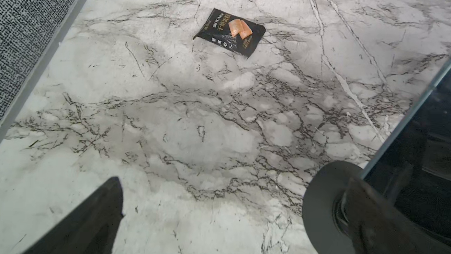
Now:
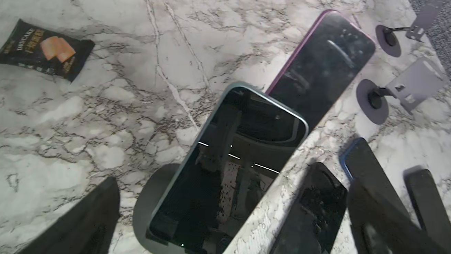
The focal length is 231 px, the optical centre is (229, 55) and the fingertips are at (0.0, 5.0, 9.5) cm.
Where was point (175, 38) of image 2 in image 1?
[340, 30]
